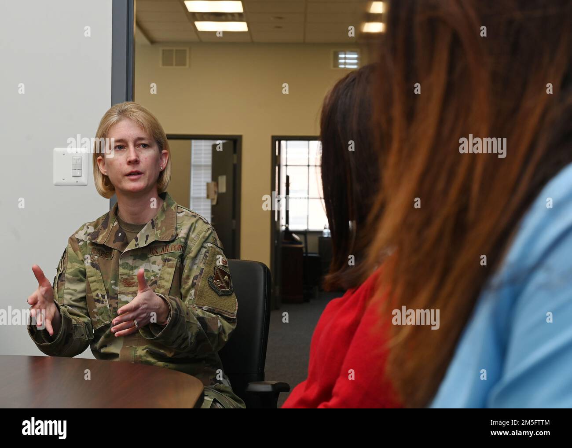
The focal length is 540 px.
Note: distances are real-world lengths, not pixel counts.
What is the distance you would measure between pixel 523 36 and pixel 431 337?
7.8 inches

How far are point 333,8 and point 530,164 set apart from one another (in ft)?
18.7

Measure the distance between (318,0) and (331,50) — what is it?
3.93 ft

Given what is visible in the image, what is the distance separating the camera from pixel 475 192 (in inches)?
12.8

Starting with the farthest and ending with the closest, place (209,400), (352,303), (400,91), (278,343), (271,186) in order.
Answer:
(271,186)
(278,343)
(209,400)
(352,303)
(400,91)

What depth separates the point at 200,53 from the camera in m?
6.49

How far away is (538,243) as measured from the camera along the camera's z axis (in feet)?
0.93

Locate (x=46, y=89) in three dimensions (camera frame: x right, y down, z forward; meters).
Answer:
(-0.86, -0.49, 1.93)

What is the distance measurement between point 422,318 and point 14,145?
1.94 metres

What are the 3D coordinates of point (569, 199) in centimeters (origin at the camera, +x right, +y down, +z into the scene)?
(15, -1, 28)

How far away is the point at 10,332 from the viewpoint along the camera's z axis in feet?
6.36

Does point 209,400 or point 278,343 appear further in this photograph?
point 278,343

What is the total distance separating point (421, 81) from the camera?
1.15 feet

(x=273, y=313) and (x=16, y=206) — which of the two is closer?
(x=16, y=206)

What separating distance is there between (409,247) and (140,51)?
6756mm

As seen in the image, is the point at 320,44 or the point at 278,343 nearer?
the point at 278,343

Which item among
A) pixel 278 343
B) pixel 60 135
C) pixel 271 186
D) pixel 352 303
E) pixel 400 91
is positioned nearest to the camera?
pixel 400 91

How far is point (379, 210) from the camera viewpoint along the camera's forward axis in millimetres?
557

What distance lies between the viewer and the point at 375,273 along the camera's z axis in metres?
0.60

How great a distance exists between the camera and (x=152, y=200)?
147 centimetres

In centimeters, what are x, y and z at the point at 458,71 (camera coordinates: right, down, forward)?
(11, -10, 34)

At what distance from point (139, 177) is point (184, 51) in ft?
18.0

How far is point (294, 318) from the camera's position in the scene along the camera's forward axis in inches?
248
